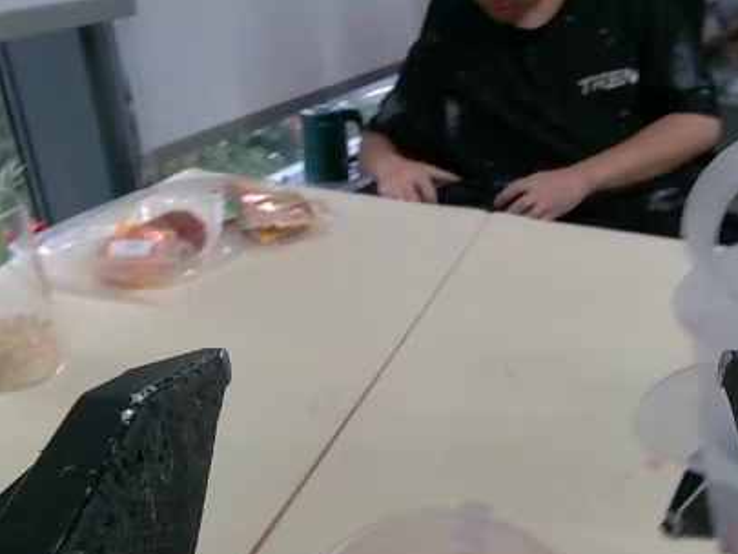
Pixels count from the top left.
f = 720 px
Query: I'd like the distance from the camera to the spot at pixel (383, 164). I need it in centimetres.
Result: 113.8 centimetres
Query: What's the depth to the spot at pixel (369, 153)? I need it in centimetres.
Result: 117.5 centimetres
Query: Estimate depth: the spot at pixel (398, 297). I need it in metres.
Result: 0.601 metres
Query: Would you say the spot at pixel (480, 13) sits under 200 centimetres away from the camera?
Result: yes
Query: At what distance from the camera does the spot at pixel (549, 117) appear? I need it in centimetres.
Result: 105.6 centimetres
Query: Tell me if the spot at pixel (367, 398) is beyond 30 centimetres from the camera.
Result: yes
